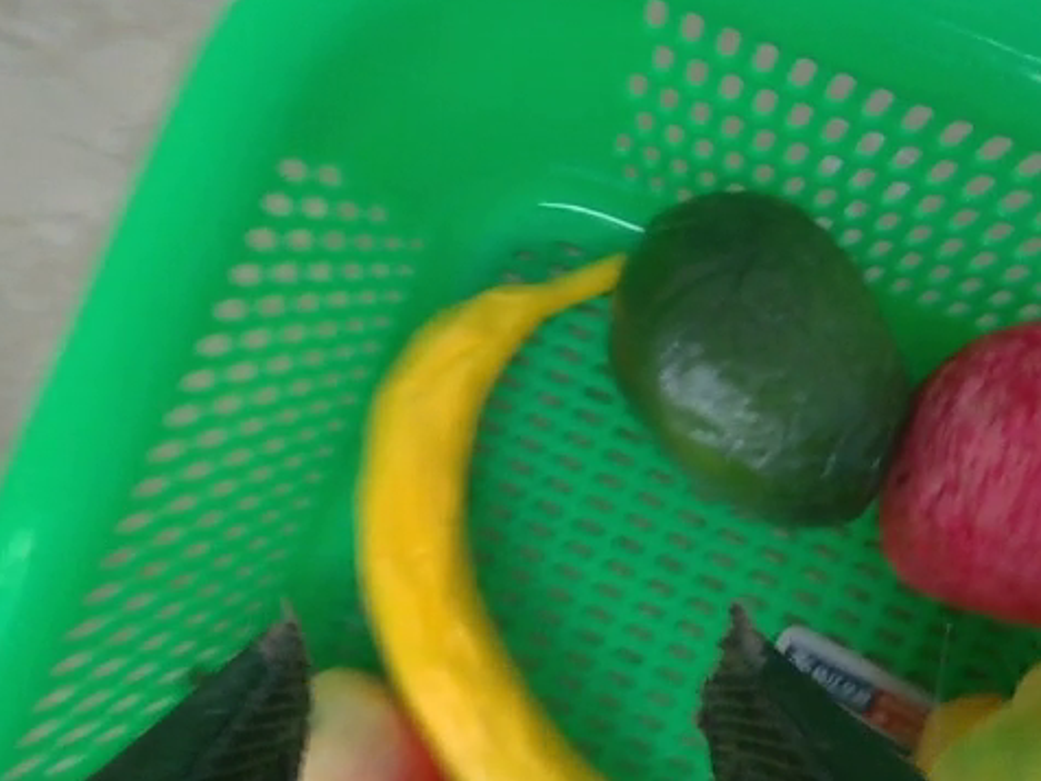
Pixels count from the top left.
> Suppose the green fruit at (757, 353) gets bumped rightward in the photo. Does that move it toward the centre?
No.
> If you cut the photo in half but wanted to keep the green fruit at (757, 353), which half would you throw away, left or right?
Left.
